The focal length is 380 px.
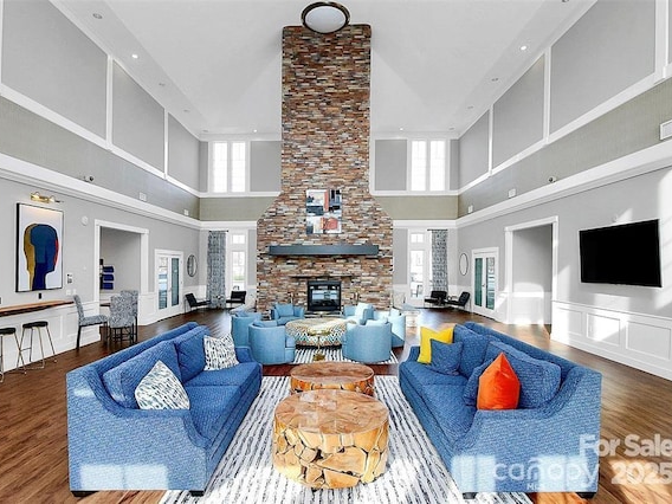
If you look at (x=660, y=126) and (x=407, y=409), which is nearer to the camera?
(x=407, y=409)

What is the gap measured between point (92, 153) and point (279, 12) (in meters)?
4.41

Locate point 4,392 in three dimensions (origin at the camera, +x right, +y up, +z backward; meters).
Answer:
(-3.90, -1.65, -4.32)

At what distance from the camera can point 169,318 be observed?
10.3m

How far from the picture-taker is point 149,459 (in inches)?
92.4

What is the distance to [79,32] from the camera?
653 centimetres

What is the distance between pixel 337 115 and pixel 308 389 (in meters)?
6.87

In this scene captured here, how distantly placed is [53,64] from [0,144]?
1.87m

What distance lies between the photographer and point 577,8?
6622mm

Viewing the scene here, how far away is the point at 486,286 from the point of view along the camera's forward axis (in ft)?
35.8

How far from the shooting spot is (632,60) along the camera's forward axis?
222 inches

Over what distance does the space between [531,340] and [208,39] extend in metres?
8.74

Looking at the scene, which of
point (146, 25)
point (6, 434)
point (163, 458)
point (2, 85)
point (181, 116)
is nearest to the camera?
point (163, 458)

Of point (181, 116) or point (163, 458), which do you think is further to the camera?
point (181, 116)

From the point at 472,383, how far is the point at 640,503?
117 cm

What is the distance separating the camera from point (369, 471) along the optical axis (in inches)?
97.9

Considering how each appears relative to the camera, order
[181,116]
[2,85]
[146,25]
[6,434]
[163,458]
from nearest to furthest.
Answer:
1. [163,458]
2. [6,434]
3. [2,85]
4. [146,25]
5. [181,116]

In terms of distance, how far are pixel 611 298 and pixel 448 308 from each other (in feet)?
21.8

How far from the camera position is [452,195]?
1316 centimetres

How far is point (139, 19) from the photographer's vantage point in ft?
21.6

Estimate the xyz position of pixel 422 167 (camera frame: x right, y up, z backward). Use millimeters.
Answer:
(3009, 2938, -13294)

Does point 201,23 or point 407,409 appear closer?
point 407,409

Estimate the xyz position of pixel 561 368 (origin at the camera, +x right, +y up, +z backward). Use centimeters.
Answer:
(160, -83, -276)
